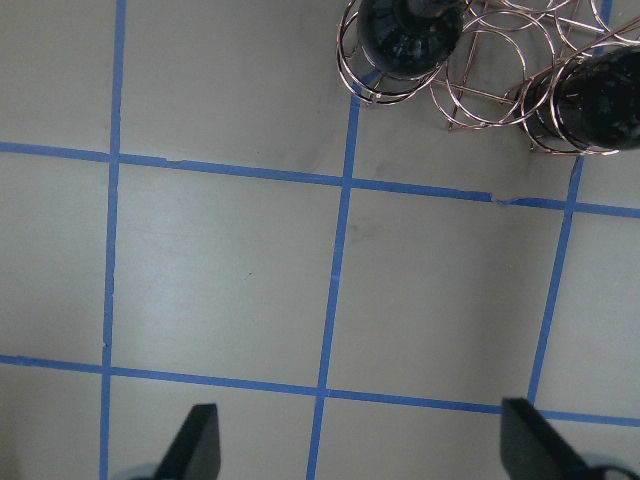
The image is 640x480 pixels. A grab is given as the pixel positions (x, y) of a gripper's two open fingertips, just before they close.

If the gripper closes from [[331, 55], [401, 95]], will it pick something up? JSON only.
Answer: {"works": false, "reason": "blocked"}

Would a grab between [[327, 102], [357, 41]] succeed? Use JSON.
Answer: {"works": true}

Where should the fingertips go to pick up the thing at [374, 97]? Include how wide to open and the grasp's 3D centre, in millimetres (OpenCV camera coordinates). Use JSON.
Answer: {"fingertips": [[347, 104], [367, 74]], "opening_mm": 35, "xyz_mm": [31, -148, 463]}

